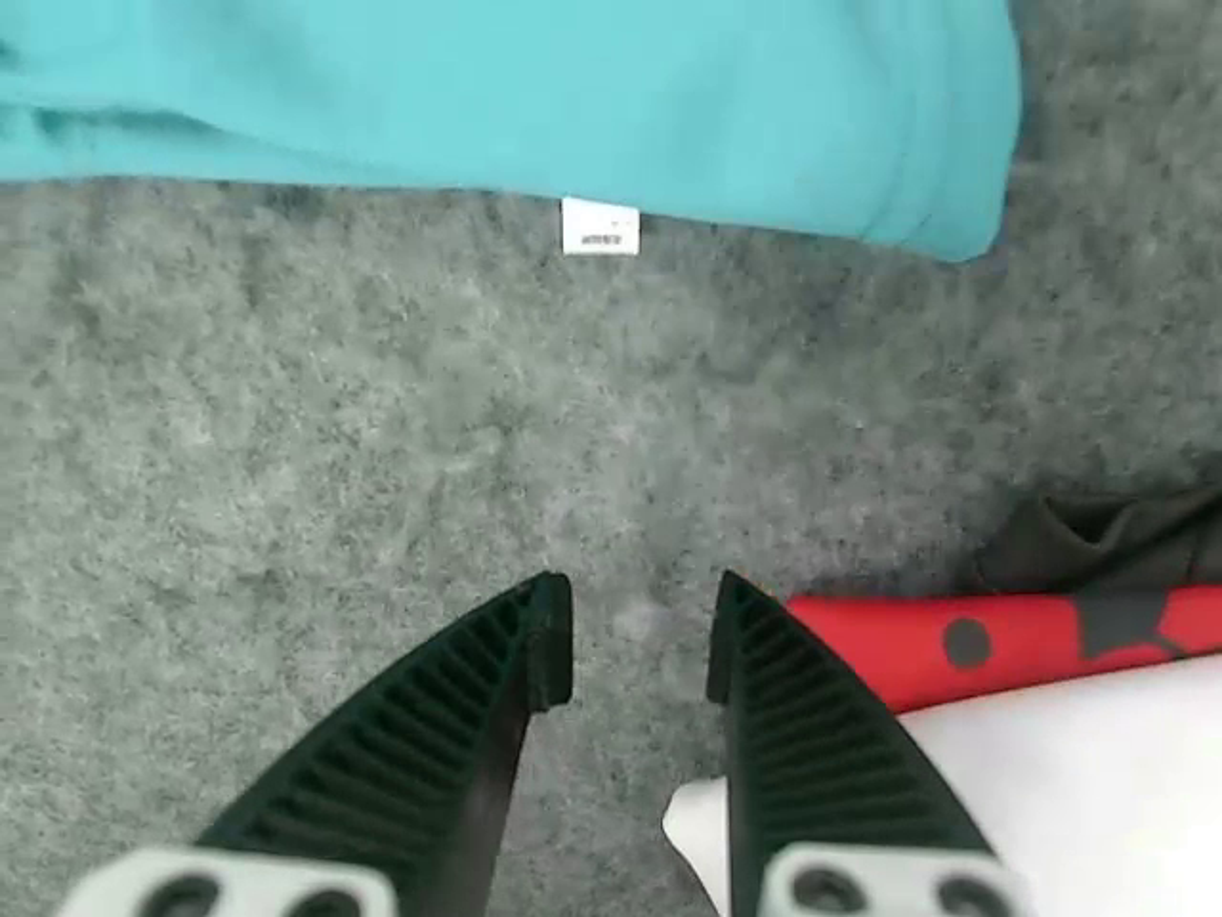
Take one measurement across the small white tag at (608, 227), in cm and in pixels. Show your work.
Real size ≈ 1.3 cm
Edge pixels: (562, 227), (638, 227)
Size in pixels = 638 - 562 = 76 px
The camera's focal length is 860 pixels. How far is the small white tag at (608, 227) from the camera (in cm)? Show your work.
Depth = focal length · real size / size in pixels = 860 · 1.3 / 76 = 14.7 cm
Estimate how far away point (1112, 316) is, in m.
0.17
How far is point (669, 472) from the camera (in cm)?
17.6
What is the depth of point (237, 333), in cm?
16.4
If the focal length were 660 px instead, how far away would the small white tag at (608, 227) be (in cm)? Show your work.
Depth = focal length · real size / size in pixels = 660 · 1.3 / 76 = 11.3 cm
